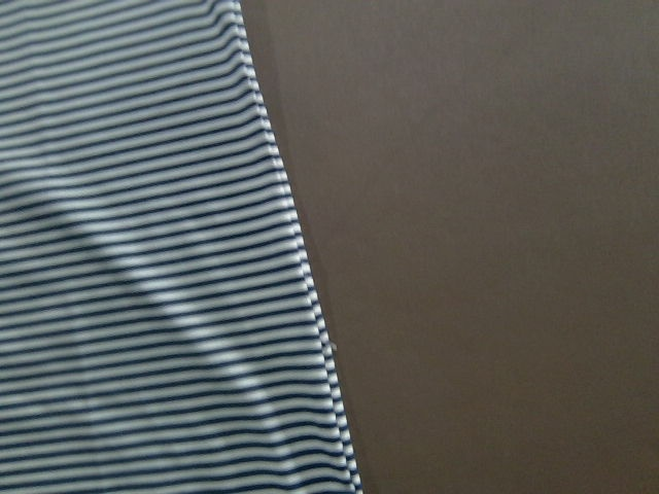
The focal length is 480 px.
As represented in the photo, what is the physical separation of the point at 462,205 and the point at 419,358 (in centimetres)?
7.1

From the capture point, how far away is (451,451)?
0.209 meters

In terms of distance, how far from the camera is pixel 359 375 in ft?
0.706

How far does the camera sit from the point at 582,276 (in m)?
0.207

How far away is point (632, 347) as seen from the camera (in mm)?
203

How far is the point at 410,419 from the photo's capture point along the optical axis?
0.693 feet

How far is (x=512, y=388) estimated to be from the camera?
208 mm

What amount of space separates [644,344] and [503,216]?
0.080 metres

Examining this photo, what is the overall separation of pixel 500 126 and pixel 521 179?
2.6 cm

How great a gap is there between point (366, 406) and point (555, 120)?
0.152 meters

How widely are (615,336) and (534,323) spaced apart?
34mm

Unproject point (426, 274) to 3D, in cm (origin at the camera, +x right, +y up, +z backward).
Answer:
(4.3, -1.3, -21.4)

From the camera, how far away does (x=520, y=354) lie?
0.683 feet

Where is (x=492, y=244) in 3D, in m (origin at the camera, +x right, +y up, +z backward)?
(0.072, 0.000, -0.212)

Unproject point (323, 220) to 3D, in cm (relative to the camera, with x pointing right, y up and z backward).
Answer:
(-0.3, 1.1, -22.1)

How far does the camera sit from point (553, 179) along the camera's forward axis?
0.210 metres

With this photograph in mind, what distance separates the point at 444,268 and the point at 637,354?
0.089 m

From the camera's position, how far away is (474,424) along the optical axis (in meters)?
0.209
